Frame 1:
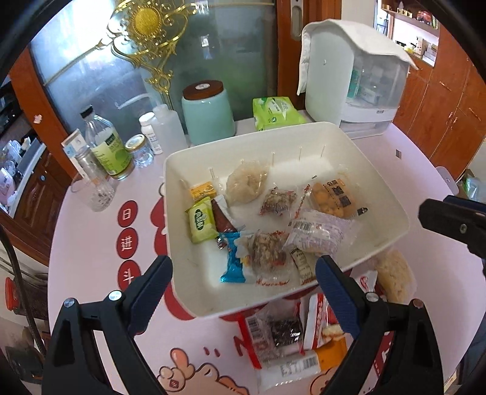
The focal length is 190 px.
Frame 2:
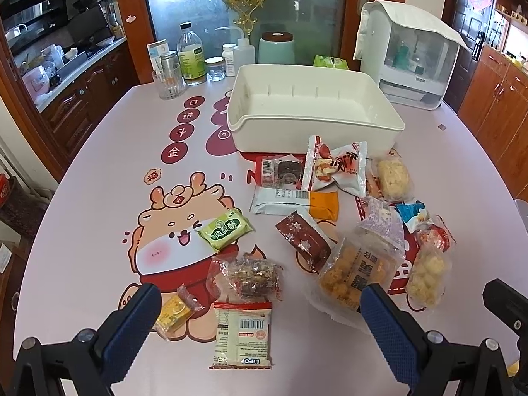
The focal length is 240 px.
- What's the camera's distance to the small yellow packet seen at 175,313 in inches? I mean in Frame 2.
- 10.0in, roughly.
